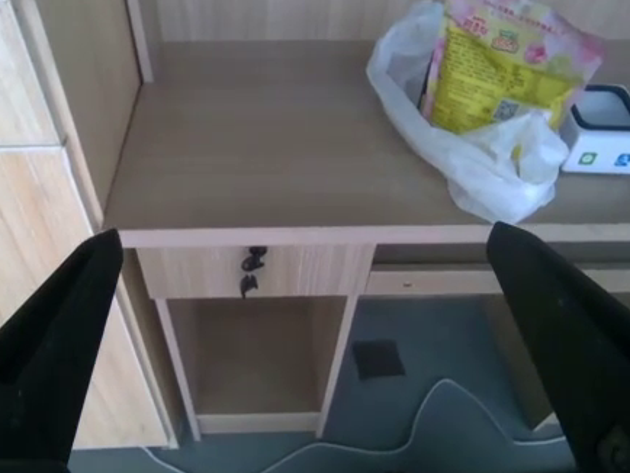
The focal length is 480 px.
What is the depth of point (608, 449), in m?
0.084
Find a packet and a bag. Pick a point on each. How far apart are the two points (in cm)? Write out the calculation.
Packet: at (517, 60), depth ≈ 49.5 cm
Bag: at (501, 187), depth ≈ 51.4 cm
Gap across the image ≈ 13.2 cm
Depth gap = 51.4 − 49.5 = 1.9 cm
Total distance = √(gap across the image² + depth gap²) = √(13.2² + 1.9²) = 13.3 cm
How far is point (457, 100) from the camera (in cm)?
55.1
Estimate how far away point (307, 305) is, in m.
1.115
